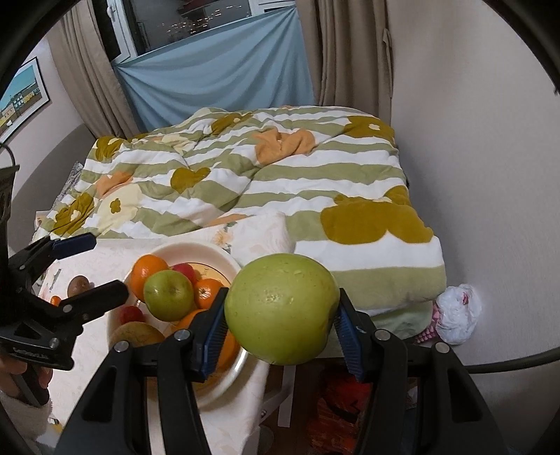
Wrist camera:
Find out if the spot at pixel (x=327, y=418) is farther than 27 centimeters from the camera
Yep
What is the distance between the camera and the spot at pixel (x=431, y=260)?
The camera depth at the spot at pixel (x=431, y=260) is 30.3 centimeters.
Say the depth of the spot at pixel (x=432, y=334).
Along the camera's viewing axis, the spot at pixel (x=432, y=334) is 45.6 centimeters out.
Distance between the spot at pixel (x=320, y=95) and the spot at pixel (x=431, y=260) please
The 3D distance between the spot at pixel (x=320, y=95) and the spot at pixel (x=431, y=260) comes to 111.5 centimeters.
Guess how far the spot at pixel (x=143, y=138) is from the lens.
Judging by eye, the spot at pixel (x=143, y=138) is 99.9 centimeters from the camera.
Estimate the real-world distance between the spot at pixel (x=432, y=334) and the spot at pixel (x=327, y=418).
The segment joining the spot at pixel (x=432, y=334) and the spot at pixel (x=327, y=418) has a length of 42.7 centimeters.
